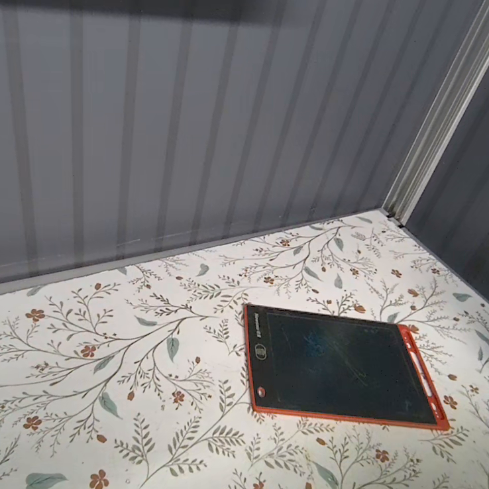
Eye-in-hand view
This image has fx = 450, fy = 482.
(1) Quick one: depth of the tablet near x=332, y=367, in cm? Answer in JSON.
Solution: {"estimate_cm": 51.6}
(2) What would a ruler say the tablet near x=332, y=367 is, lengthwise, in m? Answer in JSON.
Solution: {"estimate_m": 0.224}
